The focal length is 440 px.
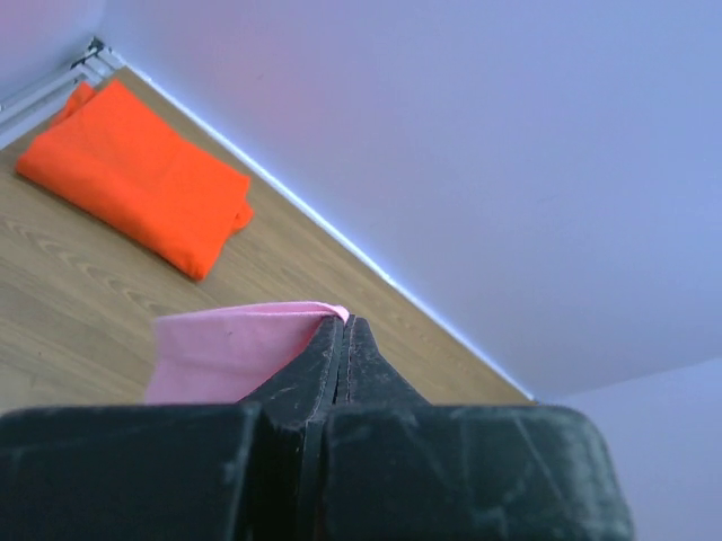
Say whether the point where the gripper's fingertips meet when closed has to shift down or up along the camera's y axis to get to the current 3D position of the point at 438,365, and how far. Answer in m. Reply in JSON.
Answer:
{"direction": "down", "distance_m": 0.158}

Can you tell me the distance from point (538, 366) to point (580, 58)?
2.234 feet

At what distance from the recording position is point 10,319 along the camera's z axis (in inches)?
16.49

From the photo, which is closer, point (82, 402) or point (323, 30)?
point (82, 402)

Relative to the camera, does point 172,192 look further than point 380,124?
No

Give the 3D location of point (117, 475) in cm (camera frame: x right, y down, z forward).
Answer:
(-1.8, 1.4, 3.1)

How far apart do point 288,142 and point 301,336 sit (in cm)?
61.6

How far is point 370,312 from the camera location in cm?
78.9

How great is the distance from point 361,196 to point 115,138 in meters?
0.38

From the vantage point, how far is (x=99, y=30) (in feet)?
2.09

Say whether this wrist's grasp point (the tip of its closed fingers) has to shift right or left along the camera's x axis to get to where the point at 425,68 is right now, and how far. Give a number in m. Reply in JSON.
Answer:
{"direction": "right", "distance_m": 0.089}

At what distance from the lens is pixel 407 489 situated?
30 mm

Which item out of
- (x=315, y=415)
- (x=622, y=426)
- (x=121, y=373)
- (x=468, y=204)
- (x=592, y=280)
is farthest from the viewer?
(x=622, y=426)

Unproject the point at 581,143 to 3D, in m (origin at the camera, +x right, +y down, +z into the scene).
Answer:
(0.308, -0.189, 0.621)

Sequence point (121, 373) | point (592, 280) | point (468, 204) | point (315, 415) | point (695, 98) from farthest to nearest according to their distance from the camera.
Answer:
1. point (592, 280)
2. point (468, 204)
3. point (695, 98)
4. point (121, 373)
5. point (315, 415)

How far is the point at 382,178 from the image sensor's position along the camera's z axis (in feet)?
2.39

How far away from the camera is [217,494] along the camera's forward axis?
0.105ft

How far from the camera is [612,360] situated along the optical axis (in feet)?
3.09

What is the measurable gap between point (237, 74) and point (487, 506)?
2.362 feet

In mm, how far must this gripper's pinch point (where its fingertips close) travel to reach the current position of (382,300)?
684

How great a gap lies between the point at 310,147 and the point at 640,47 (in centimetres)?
46.1

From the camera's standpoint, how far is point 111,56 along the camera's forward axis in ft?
2.13

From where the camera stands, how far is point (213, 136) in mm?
716

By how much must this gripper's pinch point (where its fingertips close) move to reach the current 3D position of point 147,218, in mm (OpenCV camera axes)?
(-249, -85, 367)

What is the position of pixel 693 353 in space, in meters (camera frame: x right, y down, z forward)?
(0.662, 0.154, 0.878)

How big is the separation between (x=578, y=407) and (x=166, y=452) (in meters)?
1.17

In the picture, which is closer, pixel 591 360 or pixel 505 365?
pixel 591 360
